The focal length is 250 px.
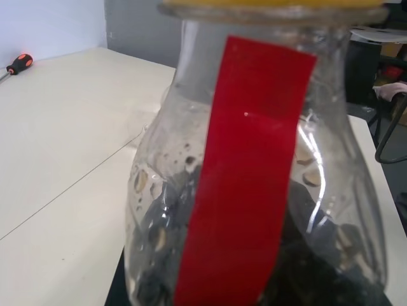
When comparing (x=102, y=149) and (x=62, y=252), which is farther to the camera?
(x=102, y=149)

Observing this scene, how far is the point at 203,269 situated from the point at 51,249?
21.2cm

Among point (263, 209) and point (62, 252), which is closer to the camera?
point (263, 209)

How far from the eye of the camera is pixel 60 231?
24.6cm

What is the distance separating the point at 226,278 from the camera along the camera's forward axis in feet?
0.26

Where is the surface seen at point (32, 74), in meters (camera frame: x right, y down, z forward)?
(-0.390, -0.180, 0.562)

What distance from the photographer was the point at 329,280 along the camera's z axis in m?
0.06

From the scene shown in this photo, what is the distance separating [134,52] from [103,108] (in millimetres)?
413

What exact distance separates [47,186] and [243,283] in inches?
11.45

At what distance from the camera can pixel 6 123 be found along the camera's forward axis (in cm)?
38.6

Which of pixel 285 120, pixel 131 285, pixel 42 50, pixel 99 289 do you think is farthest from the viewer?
pixel 42 50

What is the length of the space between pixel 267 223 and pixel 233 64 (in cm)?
7.2

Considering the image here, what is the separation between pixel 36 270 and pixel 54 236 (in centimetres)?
3.4

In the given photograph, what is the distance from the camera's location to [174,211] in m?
0.09

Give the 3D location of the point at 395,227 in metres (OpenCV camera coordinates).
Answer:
(0.236, 0.091, 0.304)

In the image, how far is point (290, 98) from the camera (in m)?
0.11

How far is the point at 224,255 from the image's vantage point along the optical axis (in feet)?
0.27

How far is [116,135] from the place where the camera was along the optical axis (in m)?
0.40

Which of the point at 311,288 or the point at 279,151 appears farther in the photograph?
the point at 279,151

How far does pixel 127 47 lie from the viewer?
2.630 ft

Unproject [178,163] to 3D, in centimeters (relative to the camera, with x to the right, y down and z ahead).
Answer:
(-1.4, 0.6, 13.7)

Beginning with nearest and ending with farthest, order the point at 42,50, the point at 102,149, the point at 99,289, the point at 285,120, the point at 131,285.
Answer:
the point at 131,285 → the point at 285,120 → the point at 99,289 → the point at 102,149 → the point at 42,50
